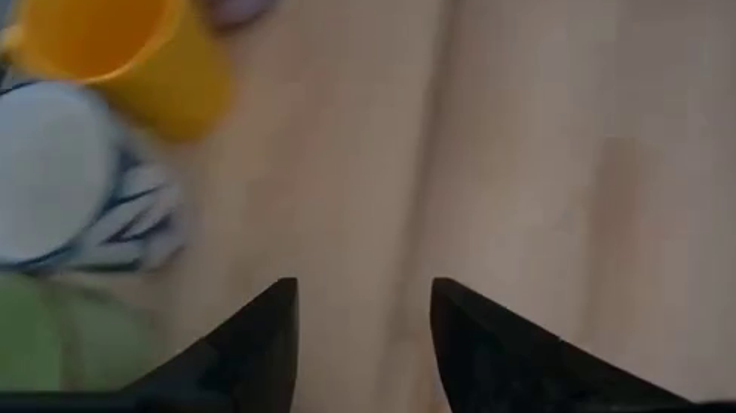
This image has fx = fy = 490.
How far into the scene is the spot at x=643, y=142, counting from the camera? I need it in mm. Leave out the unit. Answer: 338
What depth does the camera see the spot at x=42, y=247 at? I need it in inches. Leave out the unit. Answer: 7.4
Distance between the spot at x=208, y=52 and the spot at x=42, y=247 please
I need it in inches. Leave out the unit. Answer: 5.5
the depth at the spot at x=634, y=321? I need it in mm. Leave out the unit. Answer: 309
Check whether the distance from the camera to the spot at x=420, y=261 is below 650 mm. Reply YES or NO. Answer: YES
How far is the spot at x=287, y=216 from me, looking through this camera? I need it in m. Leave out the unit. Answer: 0.294
